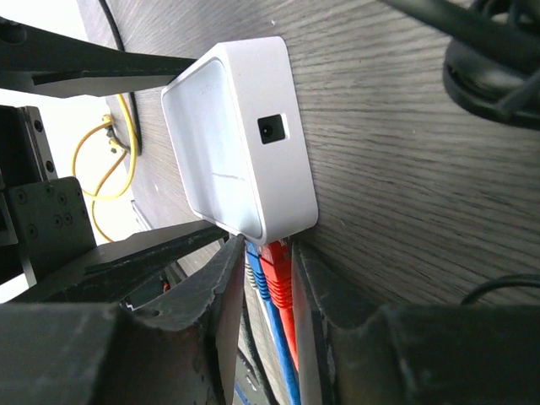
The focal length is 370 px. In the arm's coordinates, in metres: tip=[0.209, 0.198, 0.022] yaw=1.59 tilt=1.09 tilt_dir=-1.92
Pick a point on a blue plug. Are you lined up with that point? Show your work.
Blue plug: at (257, 268)
Where the gripper would land if it went straight down: (267, 245)
Gap right in the picture ≈ -0.003 m
Gap up in the picture ≈ -0.014 m
Picture right, in the arm's axes = (cos(yaw), sin(yaw)) = (cos(1.59), sin(1.59)) = (-0.019, 1.000)
Picture up, in the arm's axes = (-sin(yaw), cos(yaw)) = (-1.000, -0.019)
Move = gap right · picture right + gap up · picture up = -0.003 · (-0.019, 1.000) + (-0.014) · (-1.000, -0.019) = (0.014, -0.003) m
Goal = tip + move = (0.209, 0.198) + (0.014, -0.003) = (0.223, 0.195) m
Length of the move = √(0.014² + (-0.003)²) = 0.014 m
Lined up (within 0.02 m)? 0.014 < 0.02, so yes
